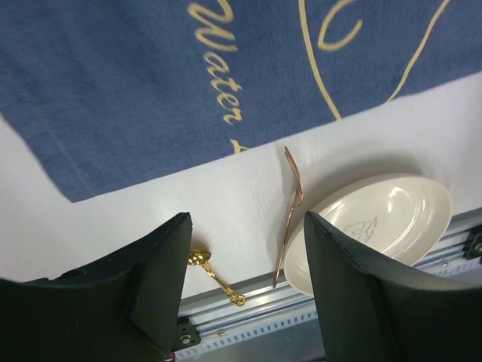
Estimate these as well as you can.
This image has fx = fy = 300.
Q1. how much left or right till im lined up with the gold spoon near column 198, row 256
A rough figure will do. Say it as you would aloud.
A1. five centimetres to the left

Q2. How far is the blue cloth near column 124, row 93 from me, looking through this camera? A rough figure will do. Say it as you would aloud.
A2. twenty centimetres

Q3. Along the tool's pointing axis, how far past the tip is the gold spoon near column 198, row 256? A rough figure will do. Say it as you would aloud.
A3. six centimetres

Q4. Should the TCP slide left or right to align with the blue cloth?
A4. left

